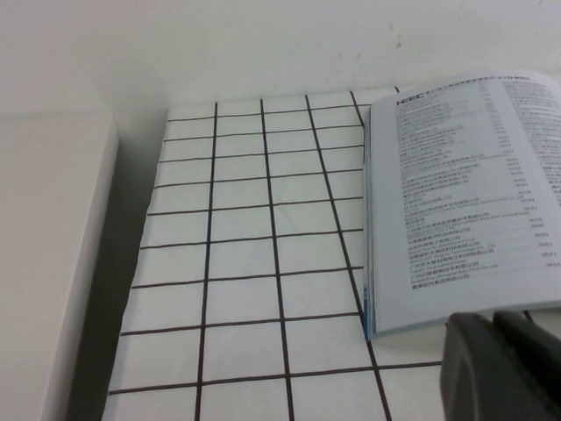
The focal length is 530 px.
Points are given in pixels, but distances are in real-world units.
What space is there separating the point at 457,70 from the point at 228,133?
26.0 centimetres

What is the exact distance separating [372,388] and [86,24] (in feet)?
1.354

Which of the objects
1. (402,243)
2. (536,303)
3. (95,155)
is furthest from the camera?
(95,155)

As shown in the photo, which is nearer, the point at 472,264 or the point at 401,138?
the point at 472,264

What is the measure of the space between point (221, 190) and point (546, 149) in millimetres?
250

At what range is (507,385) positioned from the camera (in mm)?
81

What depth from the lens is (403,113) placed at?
0.483 meters

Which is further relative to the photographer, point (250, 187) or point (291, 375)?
point (250, 187)

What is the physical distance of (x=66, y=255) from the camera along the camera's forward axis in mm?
400

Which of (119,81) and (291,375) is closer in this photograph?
(291,375)

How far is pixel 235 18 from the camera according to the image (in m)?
0.509

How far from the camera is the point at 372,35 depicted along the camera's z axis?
0.538m

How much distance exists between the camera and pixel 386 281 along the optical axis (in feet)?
1.171

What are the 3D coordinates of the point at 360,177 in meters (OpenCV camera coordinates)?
(0.072, -0.035, 0.455)

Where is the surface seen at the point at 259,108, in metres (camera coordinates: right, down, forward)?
(-0.019, -0.116, 0.560)

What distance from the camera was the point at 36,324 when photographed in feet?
1.147

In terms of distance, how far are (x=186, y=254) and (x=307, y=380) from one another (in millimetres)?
139

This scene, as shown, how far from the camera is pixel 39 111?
0.555 meters

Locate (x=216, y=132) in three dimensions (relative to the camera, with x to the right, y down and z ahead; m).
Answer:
(-0.060, -0.084, 0.524)

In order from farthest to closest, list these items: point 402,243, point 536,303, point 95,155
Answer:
1. point 95,155
2. point 402,243
3. point 536,303

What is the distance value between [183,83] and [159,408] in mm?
353

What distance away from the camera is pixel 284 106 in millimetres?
561

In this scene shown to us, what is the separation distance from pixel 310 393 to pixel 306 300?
0.228ft
